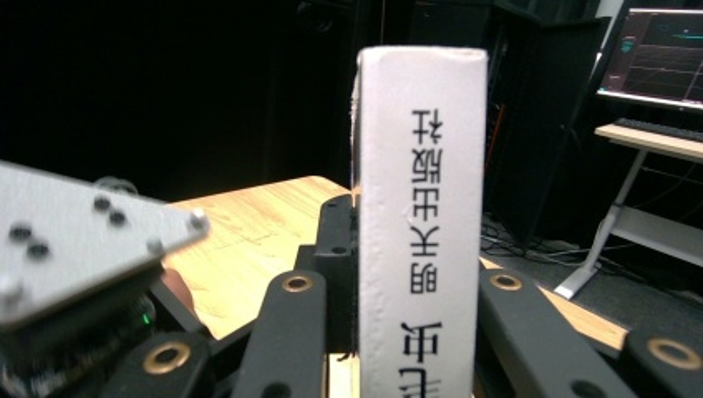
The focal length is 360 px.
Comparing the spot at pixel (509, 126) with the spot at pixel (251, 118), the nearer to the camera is the spot at pixel (251, 118).
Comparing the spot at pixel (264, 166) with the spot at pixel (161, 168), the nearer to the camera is the spot at pixel (161, 168).
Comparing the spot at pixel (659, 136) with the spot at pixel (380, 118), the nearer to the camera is the spot at pixel (380, 118).
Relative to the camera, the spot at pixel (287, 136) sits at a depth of 1.47 metres.
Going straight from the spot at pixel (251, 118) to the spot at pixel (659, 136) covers 1.42 metres.
